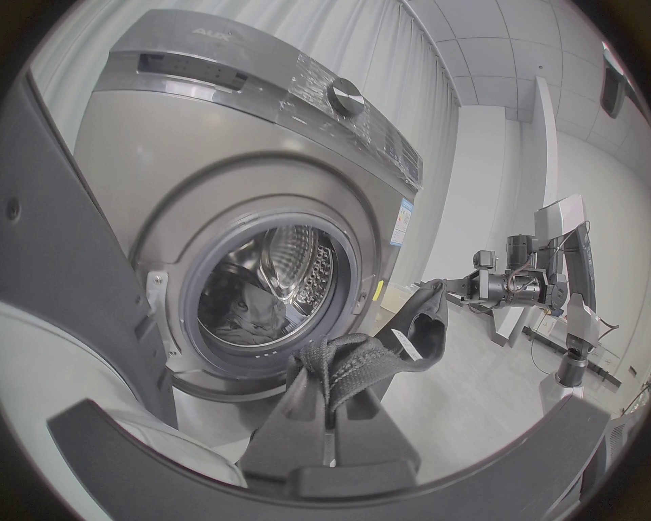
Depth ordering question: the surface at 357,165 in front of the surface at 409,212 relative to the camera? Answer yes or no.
yes
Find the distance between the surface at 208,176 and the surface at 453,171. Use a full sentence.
As the crow flies, the surface at 208,176 to the surface at 453,171 is 112.2 in.
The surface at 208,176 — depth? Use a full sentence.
The distance from the camera to the surface at 208,176 comes out to 6.1 in.
